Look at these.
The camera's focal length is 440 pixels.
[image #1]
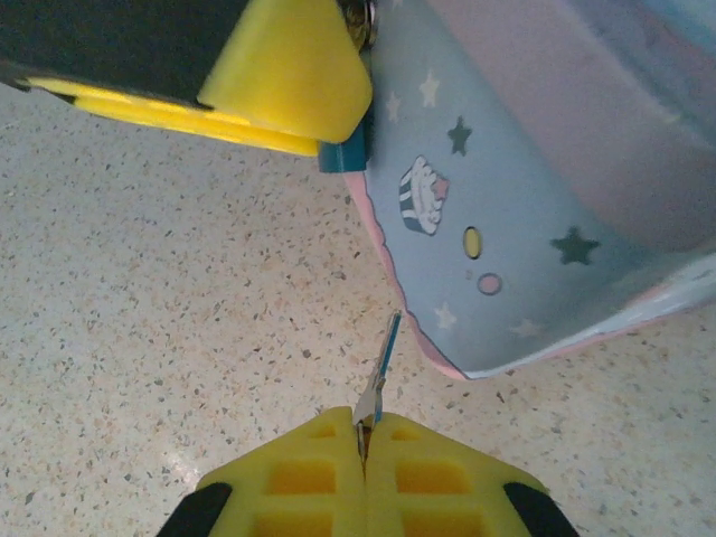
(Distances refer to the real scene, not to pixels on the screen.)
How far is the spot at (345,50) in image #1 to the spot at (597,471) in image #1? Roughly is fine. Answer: 15 centimeters
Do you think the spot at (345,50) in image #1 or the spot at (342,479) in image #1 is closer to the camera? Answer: the spot at (342,479) in image #1
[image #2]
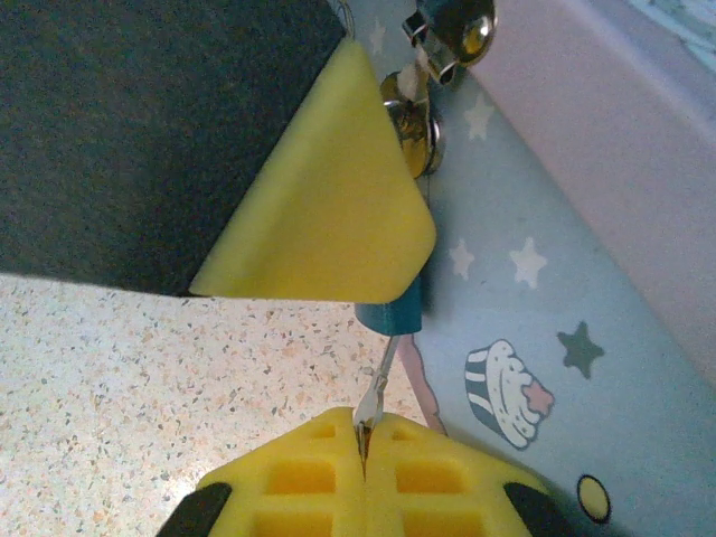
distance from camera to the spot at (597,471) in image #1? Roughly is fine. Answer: 14 centimeters
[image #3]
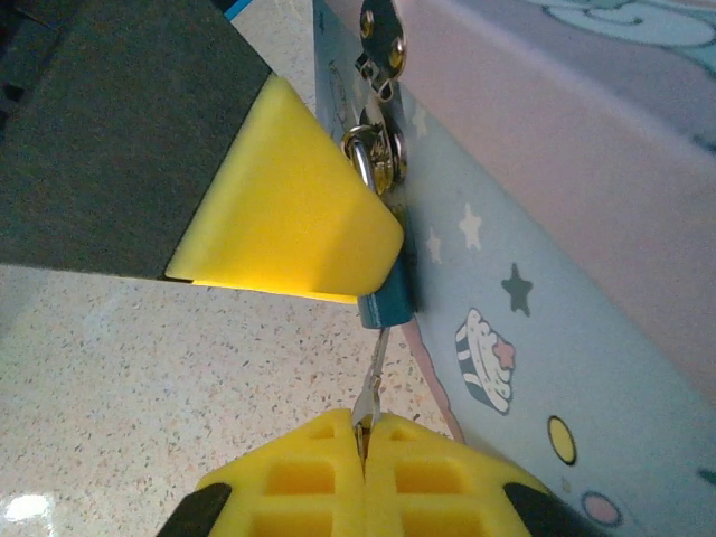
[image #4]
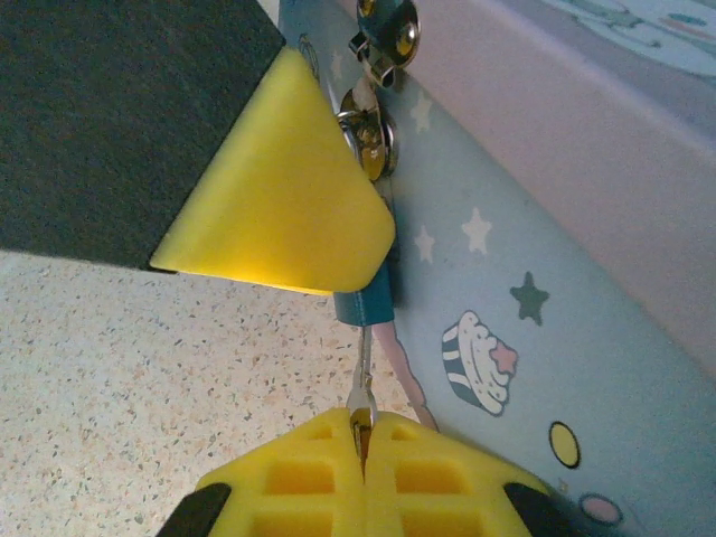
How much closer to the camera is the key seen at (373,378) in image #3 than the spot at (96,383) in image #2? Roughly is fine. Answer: 12 centimeters
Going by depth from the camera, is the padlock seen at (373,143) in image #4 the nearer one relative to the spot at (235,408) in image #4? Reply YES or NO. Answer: YES
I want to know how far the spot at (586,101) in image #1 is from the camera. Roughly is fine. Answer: 6 centimeters
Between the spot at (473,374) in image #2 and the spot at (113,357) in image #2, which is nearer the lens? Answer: the spot at (473,374) in image #2
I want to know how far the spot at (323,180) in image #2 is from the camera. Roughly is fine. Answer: 5 centimeters
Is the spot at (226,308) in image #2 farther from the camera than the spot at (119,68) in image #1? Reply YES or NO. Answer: YES
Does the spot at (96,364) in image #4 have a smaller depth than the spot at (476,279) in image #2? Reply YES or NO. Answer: NO
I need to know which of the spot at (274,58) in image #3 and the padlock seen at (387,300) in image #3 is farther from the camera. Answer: the spot at (274,58) in image #3
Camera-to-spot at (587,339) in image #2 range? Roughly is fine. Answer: 6 centimeters
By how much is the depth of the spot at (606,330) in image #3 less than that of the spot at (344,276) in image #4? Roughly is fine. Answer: 3 centimeters
